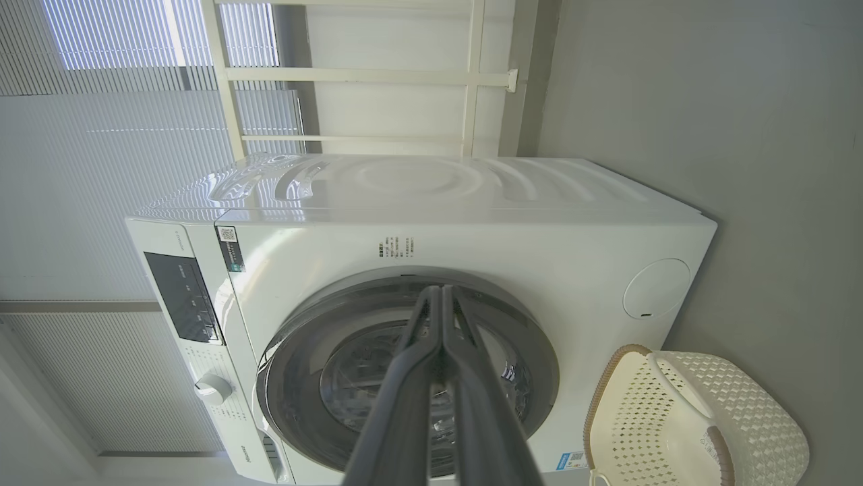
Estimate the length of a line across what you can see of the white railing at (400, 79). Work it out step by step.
Physical size ≈ 74.8 cm
Edges: (216, 79), (516, 79)
Size in pixels = 516 - 216 = 300 px
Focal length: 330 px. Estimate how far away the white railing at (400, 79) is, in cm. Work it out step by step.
Distance = focal length * physical size / size in pixels = 330 * 74.8 / 300 = 82.3 cm
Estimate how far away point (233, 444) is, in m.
0.54
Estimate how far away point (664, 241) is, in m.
0.42
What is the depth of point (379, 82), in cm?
84.9
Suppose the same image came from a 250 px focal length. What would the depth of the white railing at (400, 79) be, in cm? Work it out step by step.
Distance = focal length * physical size / size in pixels = 250 * 74.8 / 300 = 62.3 cm
